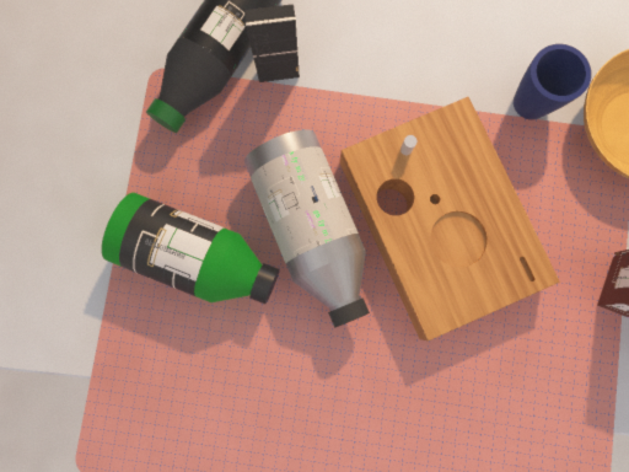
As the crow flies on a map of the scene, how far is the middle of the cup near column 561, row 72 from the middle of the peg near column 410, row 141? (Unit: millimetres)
around 128 mm

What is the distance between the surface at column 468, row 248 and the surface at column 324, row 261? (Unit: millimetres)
around 118 mm

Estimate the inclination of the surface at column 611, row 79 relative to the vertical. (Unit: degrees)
around 48°

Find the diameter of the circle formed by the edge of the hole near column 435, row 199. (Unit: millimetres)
around 8 mm

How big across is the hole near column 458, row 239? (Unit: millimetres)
around 45 mm

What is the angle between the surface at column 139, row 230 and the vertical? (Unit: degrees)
around 87°

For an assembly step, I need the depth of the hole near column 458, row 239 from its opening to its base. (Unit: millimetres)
around 4 mm

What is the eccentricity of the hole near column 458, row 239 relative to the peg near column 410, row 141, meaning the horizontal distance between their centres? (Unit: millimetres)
around 83 mm

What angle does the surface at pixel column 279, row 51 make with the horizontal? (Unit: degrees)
around 90°

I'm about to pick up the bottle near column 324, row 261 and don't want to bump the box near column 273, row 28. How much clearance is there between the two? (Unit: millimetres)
around 63 mm

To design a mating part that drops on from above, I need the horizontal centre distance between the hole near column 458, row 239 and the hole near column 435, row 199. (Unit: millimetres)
around 36 mm

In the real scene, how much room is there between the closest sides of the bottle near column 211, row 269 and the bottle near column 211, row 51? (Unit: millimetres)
around 60 mm

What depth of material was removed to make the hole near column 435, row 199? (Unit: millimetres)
around 13 mm

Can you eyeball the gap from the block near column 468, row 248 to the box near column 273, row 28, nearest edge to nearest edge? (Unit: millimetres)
around 84 mm

